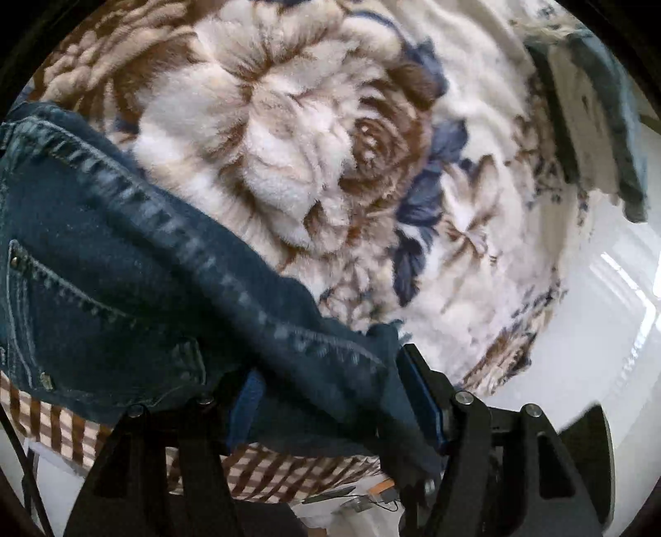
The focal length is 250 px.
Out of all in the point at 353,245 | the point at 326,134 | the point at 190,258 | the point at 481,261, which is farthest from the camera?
the point at 481,261

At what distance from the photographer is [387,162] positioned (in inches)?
5.71

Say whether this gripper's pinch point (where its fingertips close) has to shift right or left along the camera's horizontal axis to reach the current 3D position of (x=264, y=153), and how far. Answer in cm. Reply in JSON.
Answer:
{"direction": "left", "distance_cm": 3.4}

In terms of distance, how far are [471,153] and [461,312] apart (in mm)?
160

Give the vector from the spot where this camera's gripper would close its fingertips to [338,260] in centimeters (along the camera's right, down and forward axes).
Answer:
(0.5, -4.8, 3.7)

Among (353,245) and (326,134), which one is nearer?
(326,134)

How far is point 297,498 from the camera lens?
0.275 m

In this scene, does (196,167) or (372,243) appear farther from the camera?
(372,243)

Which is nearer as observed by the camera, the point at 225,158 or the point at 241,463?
the point at 225,158

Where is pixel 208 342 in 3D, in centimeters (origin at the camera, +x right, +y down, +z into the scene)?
(-6.2, 3.1, 11.5)

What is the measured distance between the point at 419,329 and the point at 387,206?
0.124 metres

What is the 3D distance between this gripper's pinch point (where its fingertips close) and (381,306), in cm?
7.8

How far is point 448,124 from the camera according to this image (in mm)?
150

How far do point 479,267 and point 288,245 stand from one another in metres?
0.192

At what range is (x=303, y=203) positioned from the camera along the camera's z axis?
0.445 ft

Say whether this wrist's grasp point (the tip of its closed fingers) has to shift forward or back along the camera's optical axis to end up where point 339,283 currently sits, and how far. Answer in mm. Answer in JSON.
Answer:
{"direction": "forward", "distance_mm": 46}

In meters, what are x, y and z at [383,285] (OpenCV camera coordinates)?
(0.038, 0.003, 0.188)

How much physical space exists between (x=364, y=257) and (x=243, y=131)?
0.364 ft

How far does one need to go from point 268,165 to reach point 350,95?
6.5 centimetres

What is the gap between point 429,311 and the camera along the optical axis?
0.724 ft

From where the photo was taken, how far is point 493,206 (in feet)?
0.654

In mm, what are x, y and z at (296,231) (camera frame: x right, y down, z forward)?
(-21, -28, 144)

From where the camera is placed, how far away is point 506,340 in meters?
0.354

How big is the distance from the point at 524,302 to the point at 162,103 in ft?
1.568

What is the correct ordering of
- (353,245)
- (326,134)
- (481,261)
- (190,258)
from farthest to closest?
(481,261), (353,245), (326,134), (190,258)

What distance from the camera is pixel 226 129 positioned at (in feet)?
0.332

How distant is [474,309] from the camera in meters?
0.254
